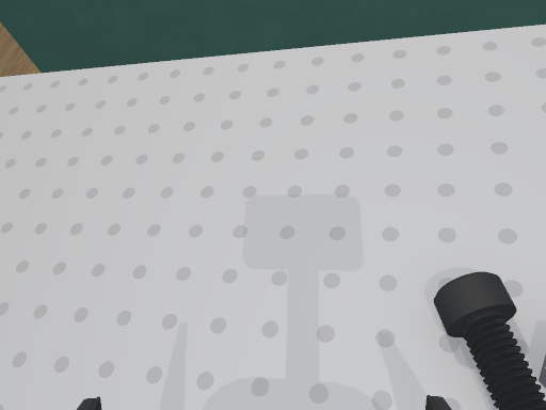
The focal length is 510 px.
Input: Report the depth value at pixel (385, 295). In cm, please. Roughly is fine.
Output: 26
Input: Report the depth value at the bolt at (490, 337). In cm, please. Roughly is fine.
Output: 21
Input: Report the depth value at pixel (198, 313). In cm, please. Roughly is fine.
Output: 28
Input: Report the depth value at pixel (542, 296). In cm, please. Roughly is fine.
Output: 24
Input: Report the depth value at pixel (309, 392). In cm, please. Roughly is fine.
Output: 24
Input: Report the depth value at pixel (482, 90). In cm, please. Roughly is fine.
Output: 31
